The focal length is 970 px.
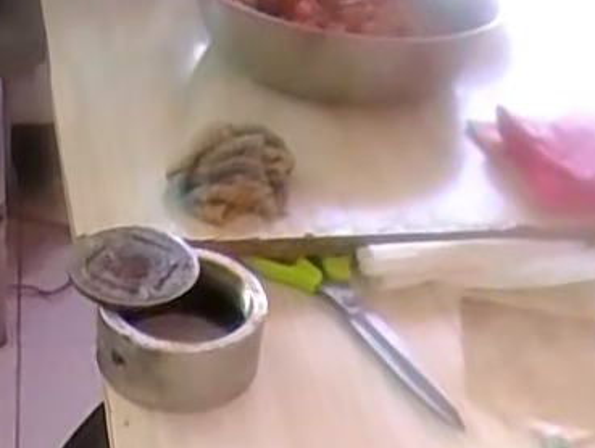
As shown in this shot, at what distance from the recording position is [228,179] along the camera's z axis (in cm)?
70.0

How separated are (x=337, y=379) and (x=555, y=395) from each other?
144 mm

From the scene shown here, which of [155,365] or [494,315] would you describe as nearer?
[155,365]

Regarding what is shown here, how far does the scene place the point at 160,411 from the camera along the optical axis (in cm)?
59.3

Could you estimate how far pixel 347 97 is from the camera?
2.860 feet

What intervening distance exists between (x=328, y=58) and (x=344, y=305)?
0.813ft

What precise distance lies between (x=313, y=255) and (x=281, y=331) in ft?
0.25

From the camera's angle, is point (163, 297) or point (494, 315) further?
point (494, 315)

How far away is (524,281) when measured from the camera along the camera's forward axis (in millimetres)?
736

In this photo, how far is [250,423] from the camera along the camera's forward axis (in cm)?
59.4

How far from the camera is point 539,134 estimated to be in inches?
32.50

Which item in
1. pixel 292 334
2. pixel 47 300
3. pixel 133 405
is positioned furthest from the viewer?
pixel 47 300

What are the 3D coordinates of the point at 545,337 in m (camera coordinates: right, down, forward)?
(0.174, 0.080, 0.696)

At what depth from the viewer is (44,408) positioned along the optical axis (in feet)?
5.54

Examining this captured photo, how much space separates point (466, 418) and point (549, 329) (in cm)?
11.7

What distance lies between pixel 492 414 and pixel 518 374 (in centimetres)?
4.5

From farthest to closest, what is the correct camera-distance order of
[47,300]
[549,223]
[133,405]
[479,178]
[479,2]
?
[47,300], [479,2], [479,178], [549,223], [133,405]

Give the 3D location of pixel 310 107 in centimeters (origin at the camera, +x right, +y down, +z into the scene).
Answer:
(1.2, -10.6, 87.6)

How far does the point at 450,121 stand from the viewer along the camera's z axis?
91.1 centimetres

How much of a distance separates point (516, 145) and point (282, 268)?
0.23m

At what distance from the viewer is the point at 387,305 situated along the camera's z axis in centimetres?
69.9

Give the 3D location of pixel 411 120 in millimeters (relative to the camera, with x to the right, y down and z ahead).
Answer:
(105, -96, 896)

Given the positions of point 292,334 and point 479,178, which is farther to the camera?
point 479,178
